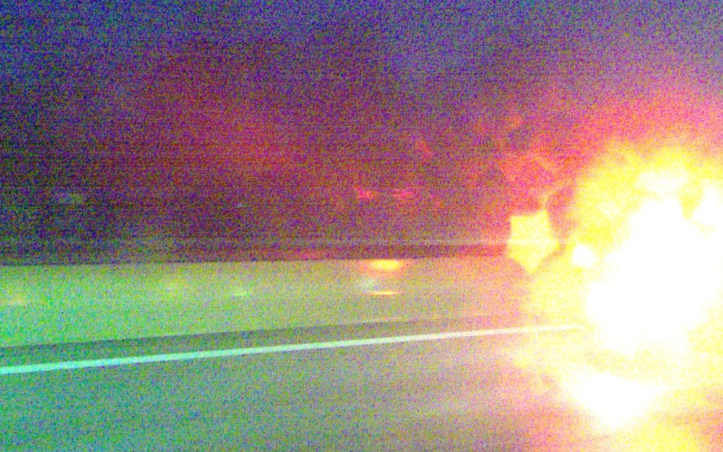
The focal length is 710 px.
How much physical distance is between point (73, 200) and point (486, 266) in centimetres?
4050

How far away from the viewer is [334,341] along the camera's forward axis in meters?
8.22

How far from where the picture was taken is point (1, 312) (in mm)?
8053

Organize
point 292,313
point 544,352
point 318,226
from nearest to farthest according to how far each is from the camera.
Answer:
point 544,352 < point 292,313 < point 318,226

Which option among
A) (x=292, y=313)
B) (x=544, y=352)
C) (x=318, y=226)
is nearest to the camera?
(x=544, y=352)

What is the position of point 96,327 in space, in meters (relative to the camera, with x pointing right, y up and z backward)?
(-2.79, -1.05, -8.22)

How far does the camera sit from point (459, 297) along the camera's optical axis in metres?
5.42

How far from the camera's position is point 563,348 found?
213 inches

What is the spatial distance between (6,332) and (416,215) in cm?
454

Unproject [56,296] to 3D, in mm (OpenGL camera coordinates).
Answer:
(-3197, -713, -8228)

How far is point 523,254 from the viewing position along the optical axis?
16.8 ft

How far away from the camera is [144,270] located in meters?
8.52

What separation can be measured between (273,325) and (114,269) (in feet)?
6.06

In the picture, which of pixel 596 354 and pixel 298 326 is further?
pixel 298 326

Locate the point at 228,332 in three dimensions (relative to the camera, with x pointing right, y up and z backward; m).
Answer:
(-1.50, -1.18, -8.64)

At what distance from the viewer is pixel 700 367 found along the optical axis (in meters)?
6.09

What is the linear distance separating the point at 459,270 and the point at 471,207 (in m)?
0.51

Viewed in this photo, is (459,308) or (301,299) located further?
(301,299)

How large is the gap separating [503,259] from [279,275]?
4.32 metres

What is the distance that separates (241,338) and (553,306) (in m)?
4.31

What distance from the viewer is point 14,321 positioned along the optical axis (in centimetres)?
805

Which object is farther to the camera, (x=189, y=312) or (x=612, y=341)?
(x=189, y=312)

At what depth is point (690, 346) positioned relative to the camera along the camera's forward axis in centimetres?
554
